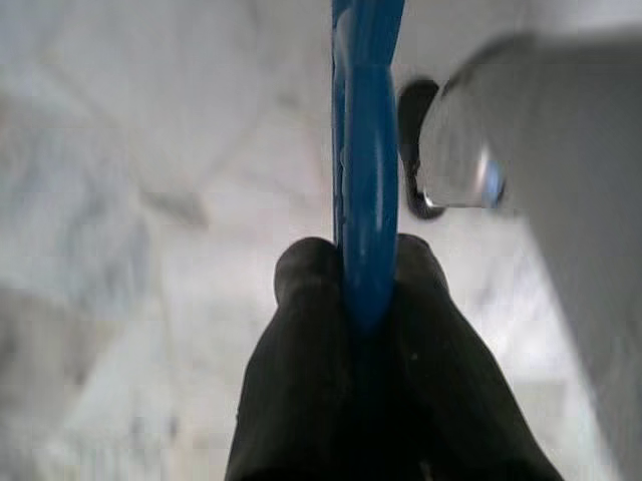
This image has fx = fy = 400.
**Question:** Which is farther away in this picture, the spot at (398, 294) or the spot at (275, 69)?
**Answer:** the spot at (275, 69)

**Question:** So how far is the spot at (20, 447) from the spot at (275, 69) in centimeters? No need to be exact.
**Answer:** 89 cm

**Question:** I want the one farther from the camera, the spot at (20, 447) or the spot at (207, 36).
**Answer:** the spot at (20, 447)

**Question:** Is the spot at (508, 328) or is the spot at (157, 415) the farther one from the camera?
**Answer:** the spot at (157, 415)

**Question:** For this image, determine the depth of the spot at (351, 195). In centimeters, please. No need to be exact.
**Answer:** 7 cm

